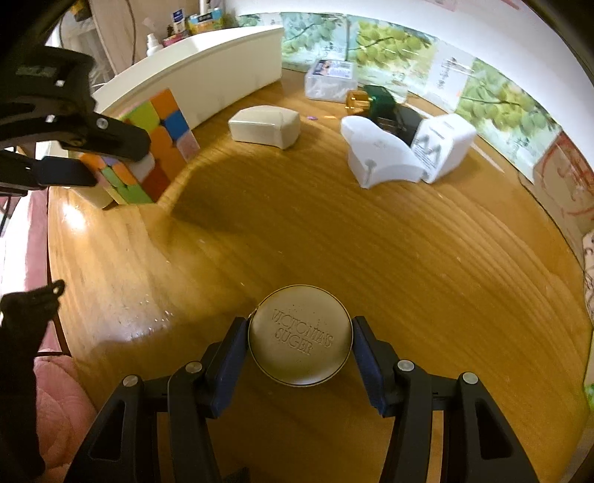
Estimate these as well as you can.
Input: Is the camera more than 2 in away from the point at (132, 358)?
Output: yes
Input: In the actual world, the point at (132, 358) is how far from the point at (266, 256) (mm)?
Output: The distance is about 121 mm.
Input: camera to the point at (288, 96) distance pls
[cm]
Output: 22.4 cm or so.
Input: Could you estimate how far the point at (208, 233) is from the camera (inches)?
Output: It's roughly 6.0 in from the lens.
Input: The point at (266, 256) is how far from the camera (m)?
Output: I'd estimate 0.144 m.
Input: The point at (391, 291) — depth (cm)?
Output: I'd estimate 13.4 cm.
